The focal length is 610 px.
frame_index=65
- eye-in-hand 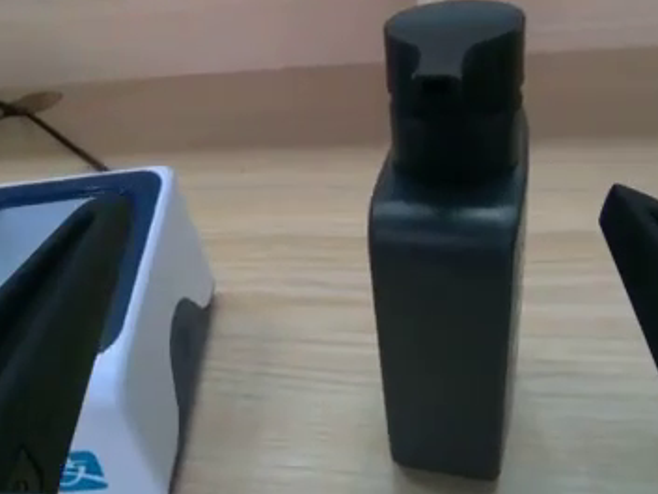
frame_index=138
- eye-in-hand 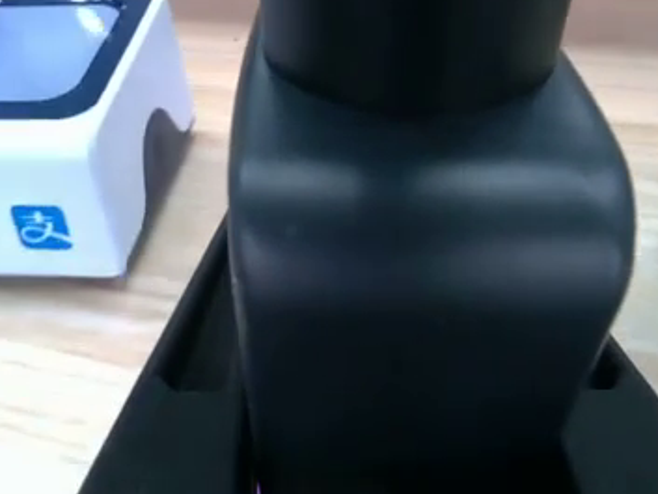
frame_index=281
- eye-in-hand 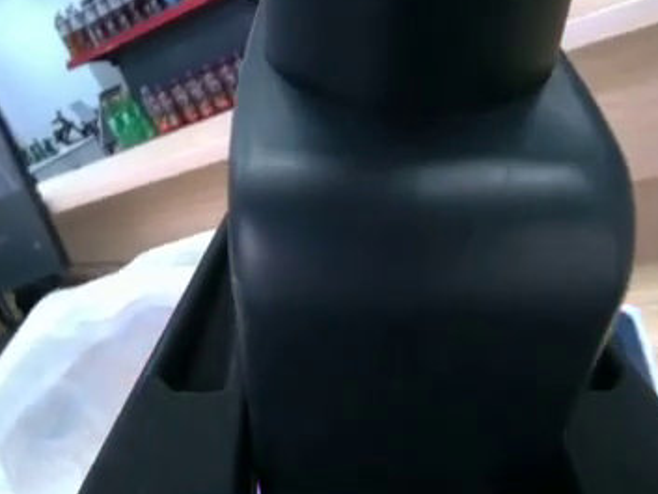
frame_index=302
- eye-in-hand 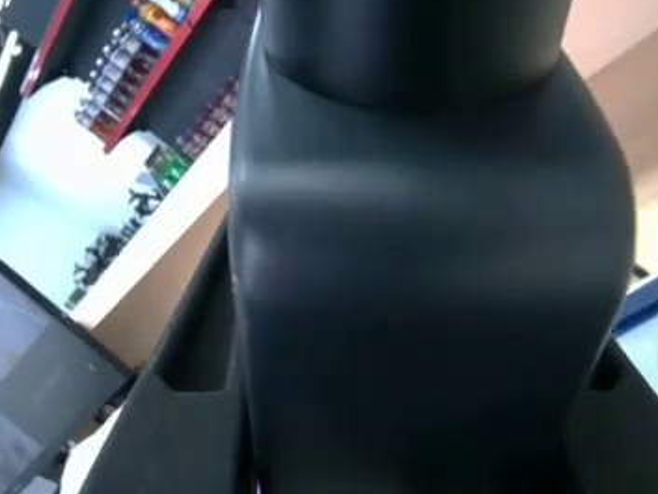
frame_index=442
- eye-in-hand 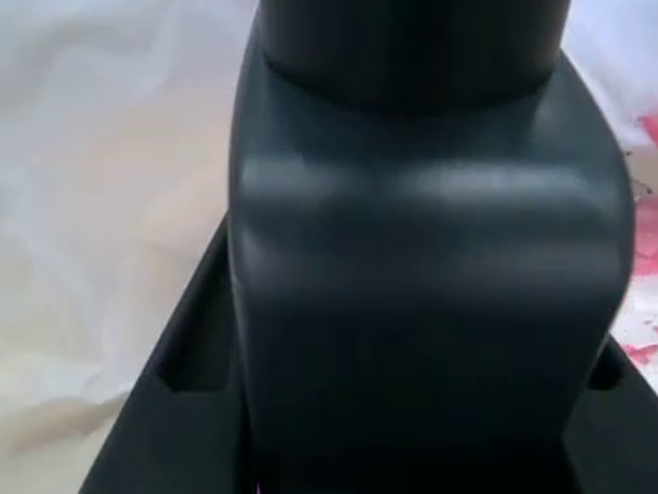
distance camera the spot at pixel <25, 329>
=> Depth: 14.8 cm.
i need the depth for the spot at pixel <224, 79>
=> It's about 18.6 cm away.
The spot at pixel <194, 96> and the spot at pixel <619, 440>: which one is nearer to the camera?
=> The spot at pixel <619, 440> is the nearer one.
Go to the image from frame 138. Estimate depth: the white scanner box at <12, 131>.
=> 18.5 cm, roughly.
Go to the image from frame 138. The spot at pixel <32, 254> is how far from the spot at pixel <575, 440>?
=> Somewhere around 18.6 cm.
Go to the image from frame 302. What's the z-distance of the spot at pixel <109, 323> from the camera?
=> Depth: 65.7 cm.
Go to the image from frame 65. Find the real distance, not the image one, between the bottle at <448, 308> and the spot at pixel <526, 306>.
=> That's roughly 11.7 cm.
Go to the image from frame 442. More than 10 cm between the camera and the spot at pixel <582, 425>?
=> no
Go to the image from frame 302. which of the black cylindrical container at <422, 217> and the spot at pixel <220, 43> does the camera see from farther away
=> The spot at pixel <220, 43> is more distant.
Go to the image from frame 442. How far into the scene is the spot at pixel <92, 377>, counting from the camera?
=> Close to 16.0 cm.
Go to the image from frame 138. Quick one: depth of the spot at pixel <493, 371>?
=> Maybe 6.1 cm.
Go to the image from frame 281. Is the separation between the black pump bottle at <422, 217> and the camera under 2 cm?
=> no
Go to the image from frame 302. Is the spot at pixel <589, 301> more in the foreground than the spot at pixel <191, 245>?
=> yes
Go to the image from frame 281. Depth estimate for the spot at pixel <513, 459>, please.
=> 7.2 cm from the camera.
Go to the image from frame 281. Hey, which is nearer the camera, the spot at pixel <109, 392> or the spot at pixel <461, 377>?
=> The spot at pixel <461, 377> is closer.
